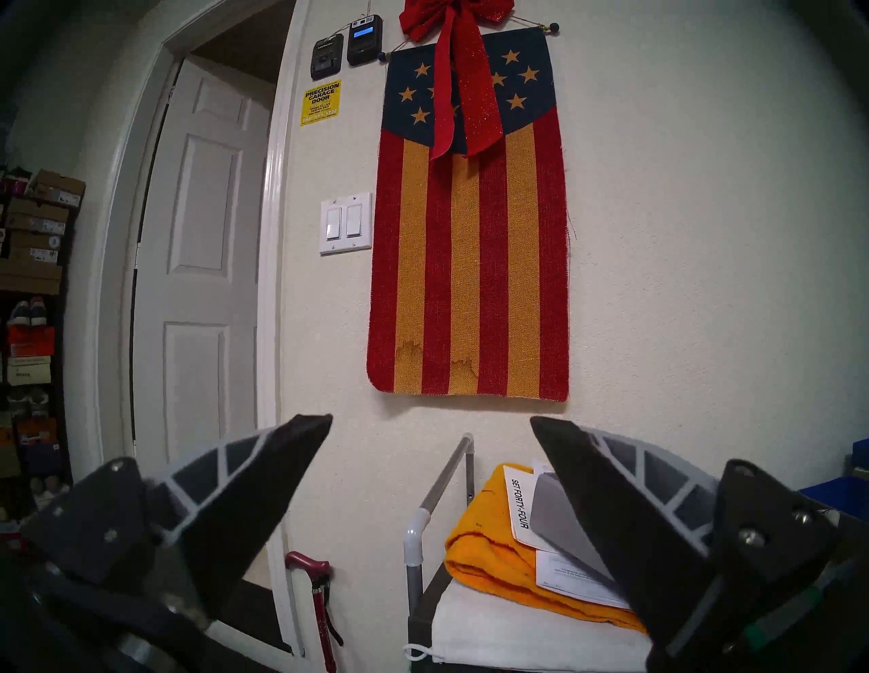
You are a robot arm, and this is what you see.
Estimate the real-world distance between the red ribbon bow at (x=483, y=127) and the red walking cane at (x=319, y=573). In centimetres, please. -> Roughly 89.3 cm.
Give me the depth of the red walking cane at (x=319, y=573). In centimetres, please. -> Roughly 59.5 cm.
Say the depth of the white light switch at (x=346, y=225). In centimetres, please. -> Roughly 63.8 cm.
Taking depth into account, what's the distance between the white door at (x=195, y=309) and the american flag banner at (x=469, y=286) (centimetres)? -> Roughly 116.6 cm.
